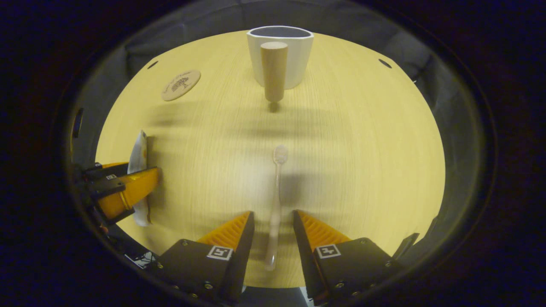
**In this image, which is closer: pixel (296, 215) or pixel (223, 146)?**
Pixel (296, 215)

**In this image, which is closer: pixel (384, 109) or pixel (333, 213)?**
Pixel (333, 213)

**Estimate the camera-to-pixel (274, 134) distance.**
15 centimetres

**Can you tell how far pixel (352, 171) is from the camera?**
14 centimetres

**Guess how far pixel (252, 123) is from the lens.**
16 centimetres

